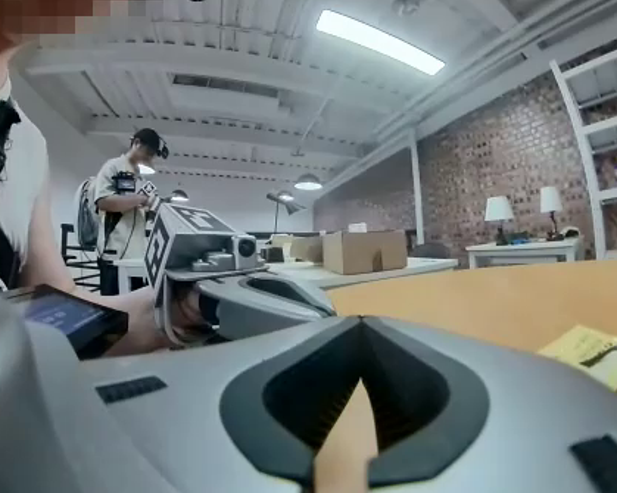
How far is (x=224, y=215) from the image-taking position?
5.243m

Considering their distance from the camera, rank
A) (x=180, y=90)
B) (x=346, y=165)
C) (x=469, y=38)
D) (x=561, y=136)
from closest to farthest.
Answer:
(x=561, y=136)
(x=469, y=38)
(x=180, y=90)
(x=346, y=165)

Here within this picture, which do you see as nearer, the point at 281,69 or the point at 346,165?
the point at 281,69

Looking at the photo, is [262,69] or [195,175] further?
[195,175]

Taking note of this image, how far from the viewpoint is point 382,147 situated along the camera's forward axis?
3.350m

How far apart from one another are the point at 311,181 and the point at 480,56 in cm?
314.6

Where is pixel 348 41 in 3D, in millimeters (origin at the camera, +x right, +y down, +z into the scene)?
(294, -2064, 1651)

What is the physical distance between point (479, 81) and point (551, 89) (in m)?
0.870

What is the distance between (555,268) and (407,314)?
49.4 centimetres

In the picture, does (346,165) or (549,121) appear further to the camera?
(346,165)

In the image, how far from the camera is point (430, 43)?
1437 mm

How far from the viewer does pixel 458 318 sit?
0.896 ft

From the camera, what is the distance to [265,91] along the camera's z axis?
8.344 ft

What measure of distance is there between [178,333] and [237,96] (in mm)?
2949

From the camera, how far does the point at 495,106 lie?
1.453 meters

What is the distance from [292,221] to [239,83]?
11.172ft

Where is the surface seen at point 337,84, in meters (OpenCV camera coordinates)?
(0.257, -1.825, 2.092)

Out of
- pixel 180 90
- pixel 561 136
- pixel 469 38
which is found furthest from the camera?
pixel 180 90

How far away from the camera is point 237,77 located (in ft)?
6.452

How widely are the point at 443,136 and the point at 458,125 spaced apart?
25.6 centimetres

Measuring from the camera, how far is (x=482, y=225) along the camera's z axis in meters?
1.886

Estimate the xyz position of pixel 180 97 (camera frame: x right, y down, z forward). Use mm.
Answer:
(-1715, -1737, 2323)

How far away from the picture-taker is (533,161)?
121.4 centimetres
